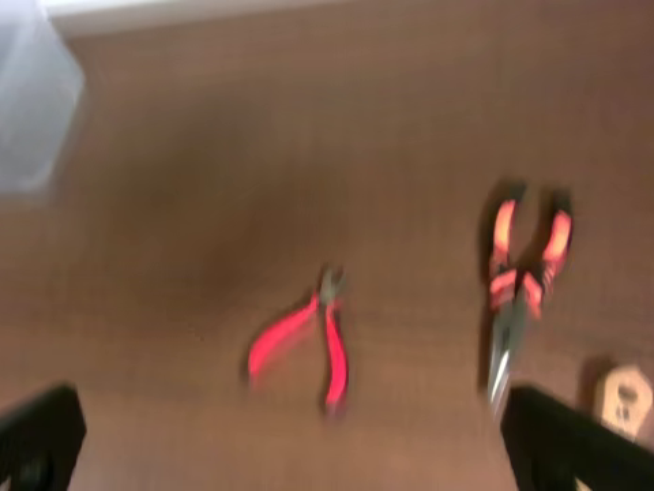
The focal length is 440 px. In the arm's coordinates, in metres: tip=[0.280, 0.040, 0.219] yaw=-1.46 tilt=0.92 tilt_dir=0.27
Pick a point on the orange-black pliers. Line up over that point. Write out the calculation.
Orange-black pliers: pixel (323, 304)
Going straight down, the gripper lands at: (357, 450)
Error right in the picture ≈ -0.020 m
Error up in the picture ≈ 0.103 m
Picture right, in the arm's axes = (cos(yaw), sin(yaw)) = (cos(-1.46), sin(-1.46)) = (0.111, -0.994)
Picture up, in the arm's axes = (-sin(yaw), cos(yaw)) = (0.994, 0.111)
Move = error right × picture right + error up × picture up = -0.020 × (0.111, -0.994) + 0.103 × (0.994, 0.111) = (0.100, 0.031) m
New position = tip + move = (0.280, 0.040) + (0.100, 0.031) = (0.380, 0.071) m
Length of the move = √(0.100² + 0.031²) = 0.105 m
Lined up to begin with (within 0.02 m)? 0.105 ≥ 0.02, so no
